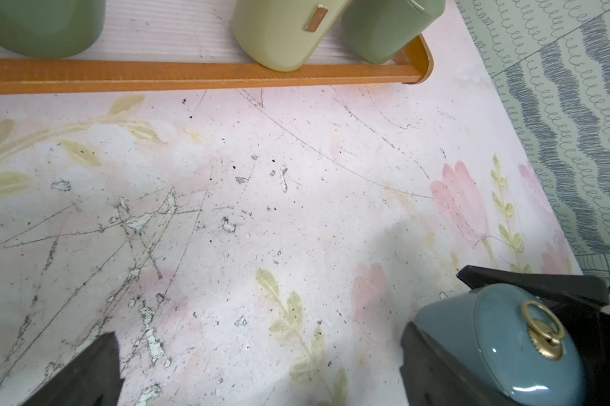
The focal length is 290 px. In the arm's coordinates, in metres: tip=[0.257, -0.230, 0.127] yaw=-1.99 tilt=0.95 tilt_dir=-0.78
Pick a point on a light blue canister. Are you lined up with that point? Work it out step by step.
Light blue canister: at (493, 325)
Spot straight below the gripper: (183, 332)
Gap right in the image: about 0.175 m
Gap up in the image: about 0.003 m
Image right, in the arm's axes = (cos(yaw), sin(yaw)) = (cos(-1.99), sin(-1.99)) = (-0.407, -0.913)
Image up, in the arm's axes = (-sin(yaw), cos(yaw)) = (0.913, -0.407)
Move = gap right * image right + gap up * image up = 0.175 * (-0.407, -0.913) + 0.003 * (0.913, -0.407) = (-0.068, -0.161) m
New position = tip + move = (0.257, -0.230) + (-0.068, -0.161) = (0.189, -0.391) m
Distance to move = sqrt((-0.068)^2 + (-0.161)^2) = 0.175 m
Lined up (within 0.02 m)? 0.175 >= 0.02, so no
